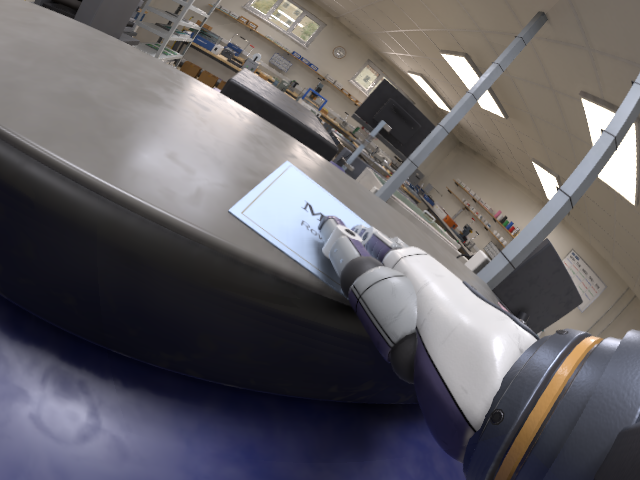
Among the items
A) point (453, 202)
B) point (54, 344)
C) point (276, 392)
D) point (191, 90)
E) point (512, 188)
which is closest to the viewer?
point (54, 344)

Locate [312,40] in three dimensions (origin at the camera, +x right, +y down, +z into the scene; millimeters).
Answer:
(-167, -4449, 5256)

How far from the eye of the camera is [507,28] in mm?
1548

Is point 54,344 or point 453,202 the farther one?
point 453,202

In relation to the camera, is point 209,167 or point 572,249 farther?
point 572,249

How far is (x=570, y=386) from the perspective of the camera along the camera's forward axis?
0.122 ft

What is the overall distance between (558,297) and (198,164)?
1.274m

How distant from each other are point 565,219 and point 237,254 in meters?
6.228

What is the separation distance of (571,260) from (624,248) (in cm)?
160.0

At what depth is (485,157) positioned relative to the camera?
6.315 m

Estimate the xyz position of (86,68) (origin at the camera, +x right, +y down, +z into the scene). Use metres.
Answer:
(-0.187, -0.138, 0.143)

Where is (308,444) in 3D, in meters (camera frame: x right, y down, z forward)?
(-0.010, 0.185, 0.211)

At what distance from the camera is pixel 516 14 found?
129.7 cm

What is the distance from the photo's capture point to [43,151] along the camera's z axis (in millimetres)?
78

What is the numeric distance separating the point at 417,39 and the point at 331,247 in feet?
14.818

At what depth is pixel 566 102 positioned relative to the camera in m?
1.683

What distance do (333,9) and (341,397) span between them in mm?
6348

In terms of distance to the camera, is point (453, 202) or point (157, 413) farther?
point (453, 202)

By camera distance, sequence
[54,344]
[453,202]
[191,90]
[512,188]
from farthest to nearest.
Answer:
[453,202] → [512,188] → [191,90] → [54,344]

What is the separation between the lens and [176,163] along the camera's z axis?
144mm

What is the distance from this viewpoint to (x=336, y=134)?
2717 millimetres

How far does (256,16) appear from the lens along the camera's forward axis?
4.636m
